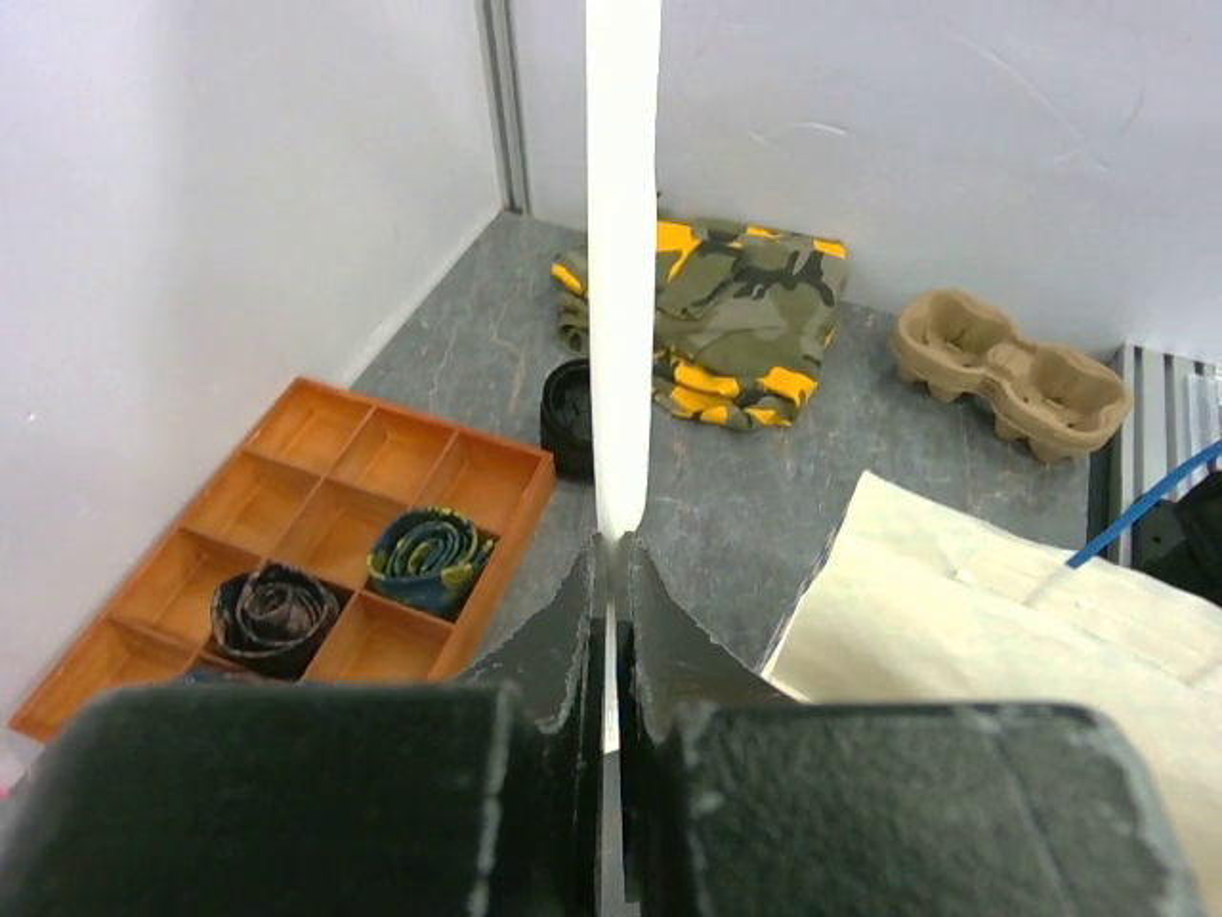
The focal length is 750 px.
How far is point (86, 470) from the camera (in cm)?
52.6
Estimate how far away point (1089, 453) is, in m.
0.719
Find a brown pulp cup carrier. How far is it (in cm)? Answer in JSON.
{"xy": [1054, 396], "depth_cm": 70.7}
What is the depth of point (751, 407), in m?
0.717
